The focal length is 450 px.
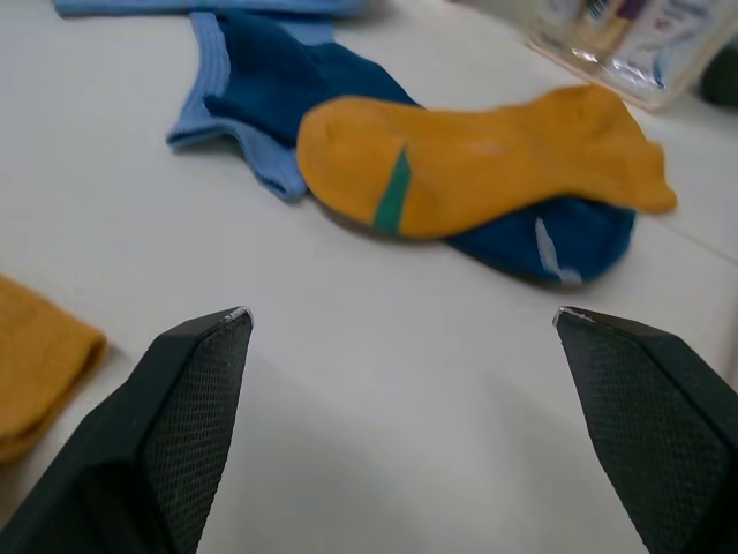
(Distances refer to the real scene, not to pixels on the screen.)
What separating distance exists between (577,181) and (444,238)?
7.8 centimetres

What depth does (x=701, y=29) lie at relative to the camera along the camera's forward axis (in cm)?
26.6

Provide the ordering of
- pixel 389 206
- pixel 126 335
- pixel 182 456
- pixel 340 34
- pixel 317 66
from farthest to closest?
pixel 340 34, pixel 317 66, pixel 389 206, pixel 126 335, pixel 182 456

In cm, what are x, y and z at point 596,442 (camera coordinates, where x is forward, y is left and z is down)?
(8.6, -4.4, 3.1)

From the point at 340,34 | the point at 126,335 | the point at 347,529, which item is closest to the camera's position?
the point at 347,529

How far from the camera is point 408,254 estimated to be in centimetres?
17.5

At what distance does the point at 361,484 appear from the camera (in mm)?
116

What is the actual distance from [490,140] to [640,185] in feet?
0.276

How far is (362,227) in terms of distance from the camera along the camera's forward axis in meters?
0.178

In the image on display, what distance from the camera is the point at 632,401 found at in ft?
0.242

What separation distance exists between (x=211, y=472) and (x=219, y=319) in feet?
0.091

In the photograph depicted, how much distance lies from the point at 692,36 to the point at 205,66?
0.287 meters

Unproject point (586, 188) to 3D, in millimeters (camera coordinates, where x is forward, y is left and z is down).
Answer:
(208, -102, -42)

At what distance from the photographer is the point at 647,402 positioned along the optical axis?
0.230 feet

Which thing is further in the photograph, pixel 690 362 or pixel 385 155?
pixel 385 155

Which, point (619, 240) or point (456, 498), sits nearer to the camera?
point (456, 498)

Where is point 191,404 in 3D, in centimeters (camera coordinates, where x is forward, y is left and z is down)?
(6.9, 2.7, 1.9)

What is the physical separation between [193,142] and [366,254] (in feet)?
0.286

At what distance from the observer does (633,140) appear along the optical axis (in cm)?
25.7

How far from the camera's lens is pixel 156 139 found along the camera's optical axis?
18.1 cm

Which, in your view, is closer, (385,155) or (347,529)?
(347,529)

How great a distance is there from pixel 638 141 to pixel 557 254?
0.130 m

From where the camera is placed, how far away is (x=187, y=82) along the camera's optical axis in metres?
0.210
